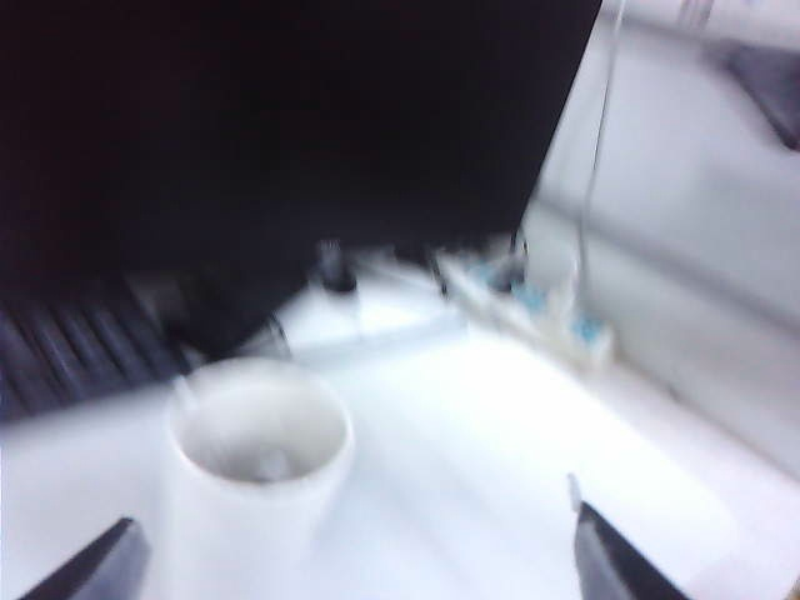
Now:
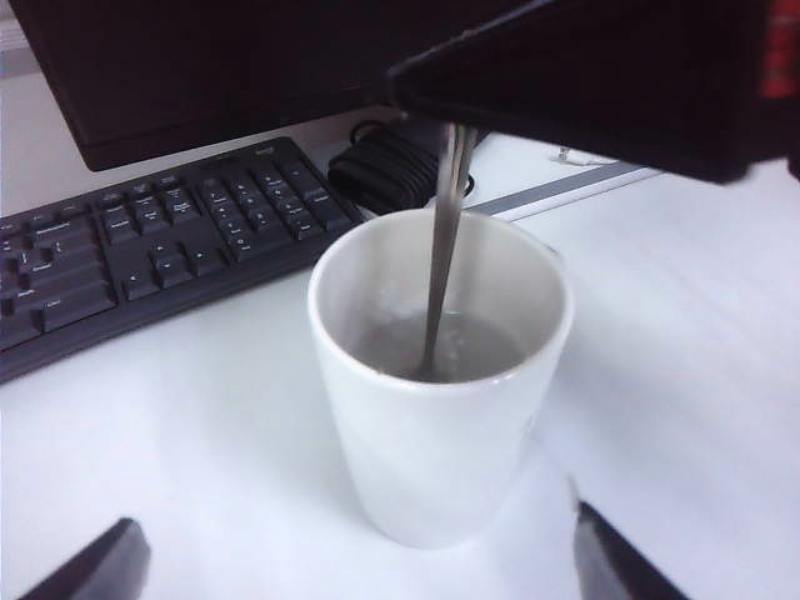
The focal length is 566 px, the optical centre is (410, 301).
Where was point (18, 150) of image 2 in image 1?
out of view
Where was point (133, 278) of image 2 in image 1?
out of view
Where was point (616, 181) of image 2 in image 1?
[393, 342]
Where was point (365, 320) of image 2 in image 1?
[199, 441]
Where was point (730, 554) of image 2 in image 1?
out of view
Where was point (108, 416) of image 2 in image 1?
out of view
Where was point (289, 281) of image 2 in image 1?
[111, 409]
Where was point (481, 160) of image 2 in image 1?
[291, 315]
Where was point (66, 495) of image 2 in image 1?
out of view
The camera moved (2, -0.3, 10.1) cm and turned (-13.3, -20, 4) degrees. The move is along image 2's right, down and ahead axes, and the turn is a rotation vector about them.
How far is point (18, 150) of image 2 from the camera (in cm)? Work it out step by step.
Match in image 1: out of view, so can't triangulate
Depth by eye ≈ 45.0 cm
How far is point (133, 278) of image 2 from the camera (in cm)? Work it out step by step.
Match in image 1: out of view, so can't triangulate
Depth by eye ≈ 32.4 cm
